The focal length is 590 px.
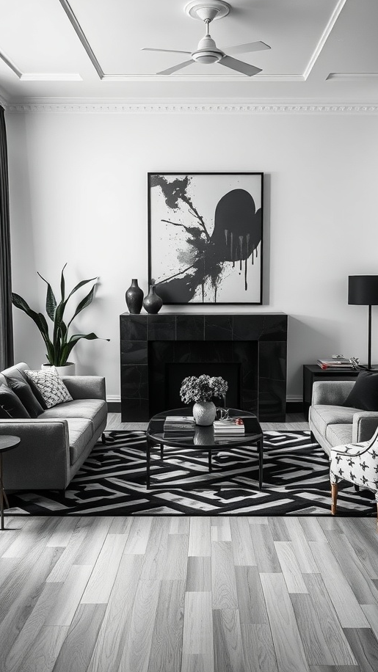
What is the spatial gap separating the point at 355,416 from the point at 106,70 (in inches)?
138

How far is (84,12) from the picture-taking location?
389cm

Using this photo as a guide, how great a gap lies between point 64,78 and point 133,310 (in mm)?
2157

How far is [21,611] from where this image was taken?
2486 millimetres

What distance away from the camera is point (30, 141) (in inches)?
233

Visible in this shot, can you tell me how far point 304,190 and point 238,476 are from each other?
122 inches

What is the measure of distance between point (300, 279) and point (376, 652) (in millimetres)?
4208

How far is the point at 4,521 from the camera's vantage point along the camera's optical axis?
3.43 m

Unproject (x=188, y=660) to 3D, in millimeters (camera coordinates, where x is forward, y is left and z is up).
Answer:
(2135, 2, -1164)

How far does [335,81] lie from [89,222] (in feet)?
8.76

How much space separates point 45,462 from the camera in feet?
11.8

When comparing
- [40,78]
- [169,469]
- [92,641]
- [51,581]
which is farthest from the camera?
[40,78]

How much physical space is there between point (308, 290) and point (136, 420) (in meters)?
2.16

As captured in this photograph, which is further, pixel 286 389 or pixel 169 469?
pixel 286 389

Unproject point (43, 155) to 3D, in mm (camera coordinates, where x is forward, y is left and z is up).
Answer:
(5923, 1454, 1804)

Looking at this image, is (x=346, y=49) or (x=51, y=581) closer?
(x=51, y=581)

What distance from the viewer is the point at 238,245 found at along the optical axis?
5.92 metres

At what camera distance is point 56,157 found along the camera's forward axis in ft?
19.4

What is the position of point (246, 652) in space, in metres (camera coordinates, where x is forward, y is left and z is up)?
(2.18, -0.21, -1.16)

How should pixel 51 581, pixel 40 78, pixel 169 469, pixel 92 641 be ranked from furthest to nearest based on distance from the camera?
1. pixel 40 78
2. pixel 169 469
3. pixel 51 581
4. pixel 92 641

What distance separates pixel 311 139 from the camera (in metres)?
5.86

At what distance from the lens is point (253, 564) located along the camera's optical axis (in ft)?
9.47

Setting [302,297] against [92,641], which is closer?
[92,641]
